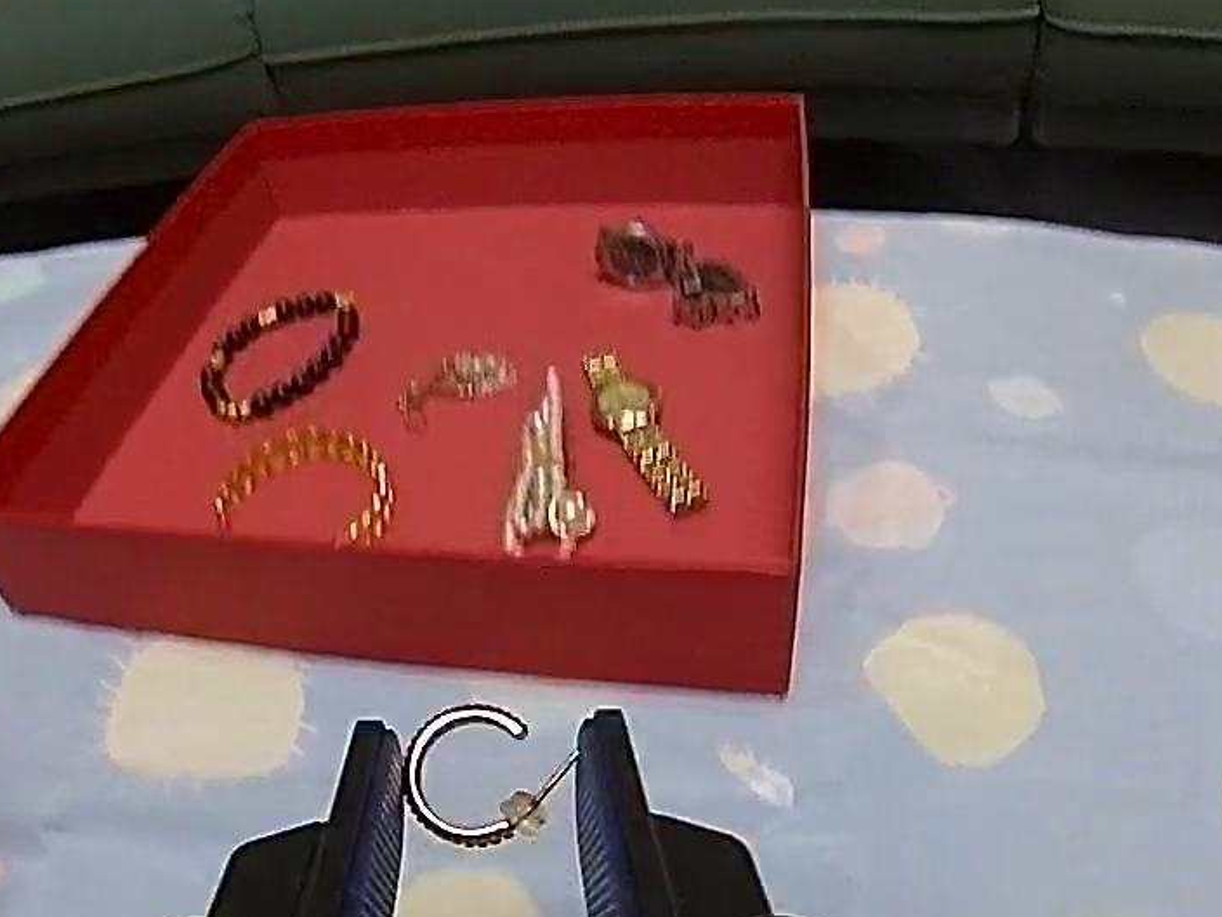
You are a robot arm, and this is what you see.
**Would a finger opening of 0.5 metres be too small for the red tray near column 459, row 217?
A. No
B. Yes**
A

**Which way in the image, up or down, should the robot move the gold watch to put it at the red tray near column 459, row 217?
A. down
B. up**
B

